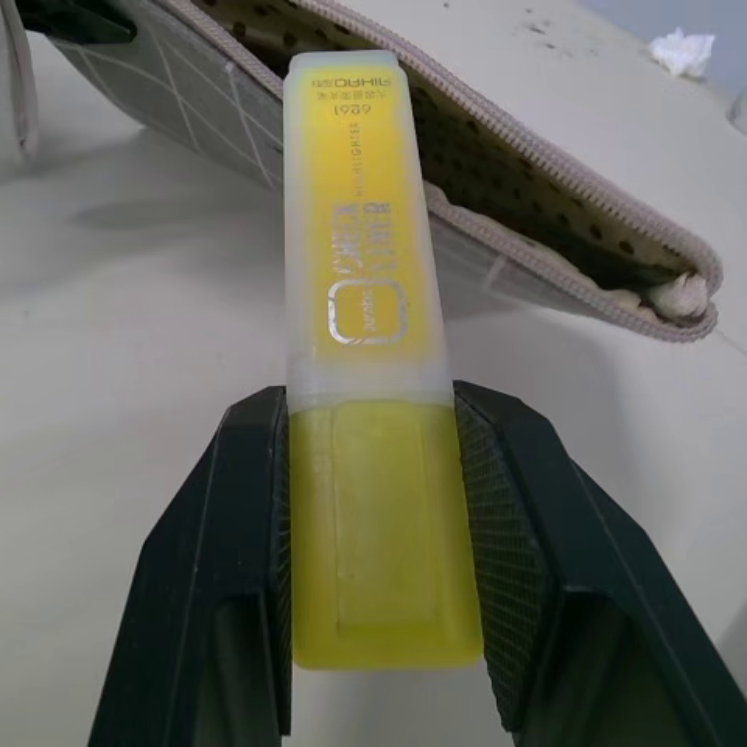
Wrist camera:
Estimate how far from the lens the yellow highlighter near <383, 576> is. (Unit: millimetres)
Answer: 78 mm
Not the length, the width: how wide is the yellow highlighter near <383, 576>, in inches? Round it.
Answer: 1 in
